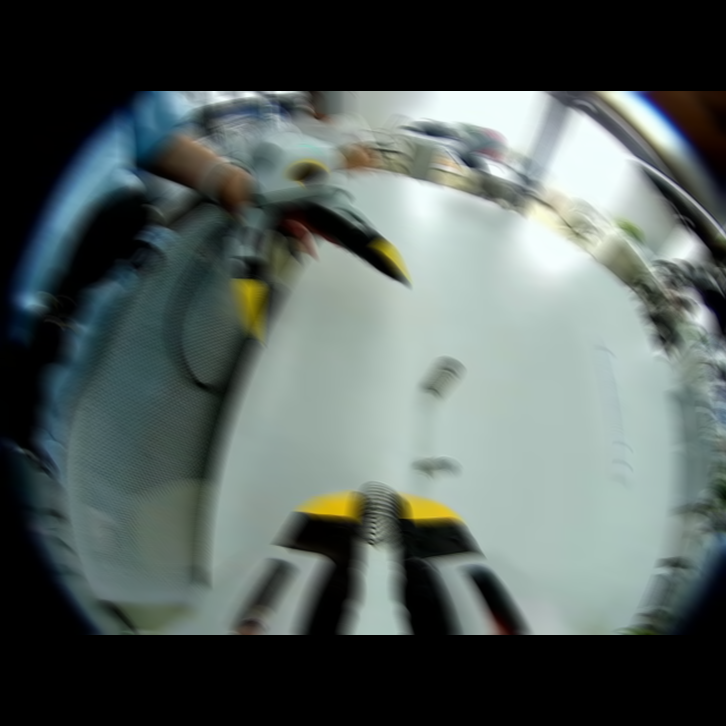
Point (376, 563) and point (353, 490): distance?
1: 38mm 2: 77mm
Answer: 2
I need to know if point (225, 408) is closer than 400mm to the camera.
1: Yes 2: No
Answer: 1
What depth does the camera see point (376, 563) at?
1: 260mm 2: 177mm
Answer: 2
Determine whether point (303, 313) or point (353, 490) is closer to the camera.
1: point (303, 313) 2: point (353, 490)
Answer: 2
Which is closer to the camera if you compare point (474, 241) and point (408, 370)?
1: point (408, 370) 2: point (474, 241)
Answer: 1
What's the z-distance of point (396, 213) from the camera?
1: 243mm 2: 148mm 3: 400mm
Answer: 3
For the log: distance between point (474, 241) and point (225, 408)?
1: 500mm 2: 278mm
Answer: 1
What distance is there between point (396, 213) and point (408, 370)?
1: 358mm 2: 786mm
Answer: 1
